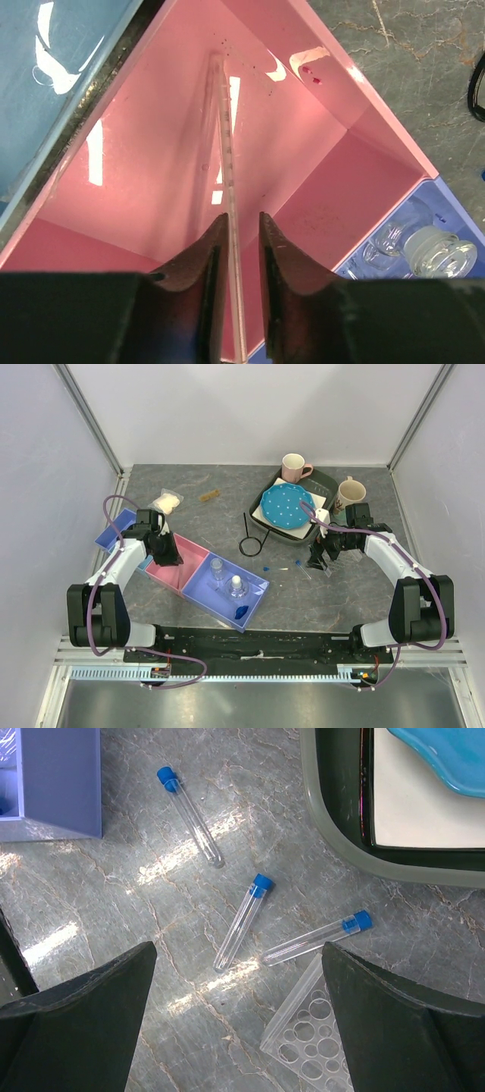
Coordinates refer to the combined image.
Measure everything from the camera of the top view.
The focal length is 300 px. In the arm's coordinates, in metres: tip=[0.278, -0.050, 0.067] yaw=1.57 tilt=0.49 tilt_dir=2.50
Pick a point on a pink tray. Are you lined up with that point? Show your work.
Pink tray: at (319, 205)
Going straight down, the gripper lands at: (218, 172)
Error right in the picture ≈ 0.064 m
Error up in the picture ≈ -0.022 m
Picture right, in the arm's axes = (cos(yaw), sin(yaw)) = (cos(1.57), sin(1.57)) = (0.001, 1.000)
Picture up, in the arm's axes = (-sin(yaw), cos(yaw)) = (-1.000, 0.001)
Move = error right * picture right + error up * picture up = 0.064 * (0.001, 1.000) + (-0.022) * (-1.000, 0.001) = (0.022, 0.064) m
Target = tip + move = (0.278, -0.050) + (0.022, 0.064) = (0.300, 0.014) m
Length of the move = sqrt(0.022^2 + 0.064^2) = 0.068 m
Lined up (within 0.02 m)? 0.068 >= 0.02, so no
